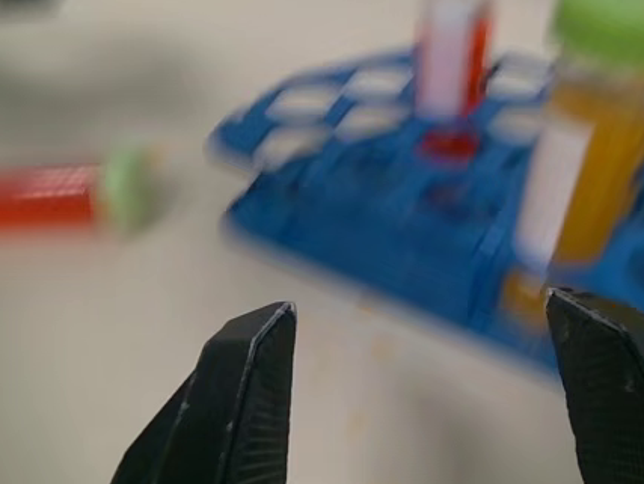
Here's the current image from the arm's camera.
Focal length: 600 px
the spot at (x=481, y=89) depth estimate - 25 cm.
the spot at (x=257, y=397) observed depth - 7 cm.
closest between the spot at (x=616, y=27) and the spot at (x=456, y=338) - The spot at (x=616, y=27).
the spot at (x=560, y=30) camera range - 14 cm.
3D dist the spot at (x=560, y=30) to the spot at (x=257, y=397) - 12 cm.
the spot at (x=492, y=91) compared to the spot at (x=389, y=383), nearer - The spot at (x=389, y=383).
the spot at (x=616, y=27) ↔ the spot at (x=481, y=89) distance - 12 cm.
